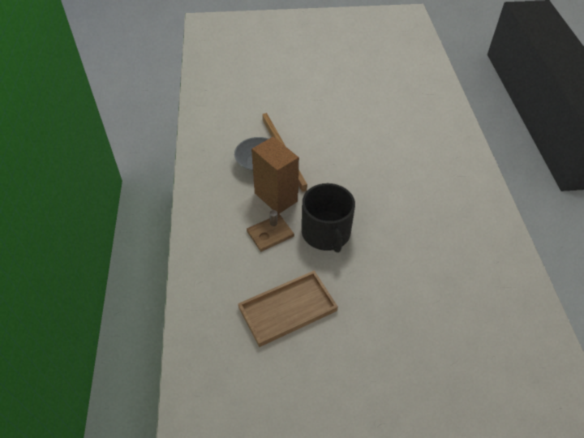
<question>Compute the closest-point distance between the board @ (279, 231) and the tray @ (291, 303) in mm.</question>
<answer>87</answer>
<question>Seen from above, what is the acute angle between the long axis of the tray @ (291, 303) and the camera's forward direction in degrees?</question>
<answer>62</answer>
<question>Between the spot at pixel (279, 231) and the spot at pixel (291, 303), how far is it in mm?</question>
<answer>152</answer>
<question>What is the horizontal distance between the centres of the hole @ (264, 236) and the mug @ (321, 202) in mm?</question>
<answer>117</answer>
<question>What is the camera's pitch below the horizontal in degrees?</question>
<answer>51</answer>
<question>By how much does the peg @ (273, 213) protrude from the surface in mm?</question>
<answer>30</answer>
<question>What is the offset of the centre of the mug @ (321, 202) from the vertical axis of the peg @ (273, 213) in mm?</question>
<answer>99</answer>
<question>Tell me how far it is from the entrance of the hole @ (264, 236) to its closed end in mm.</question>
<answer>6</answer>
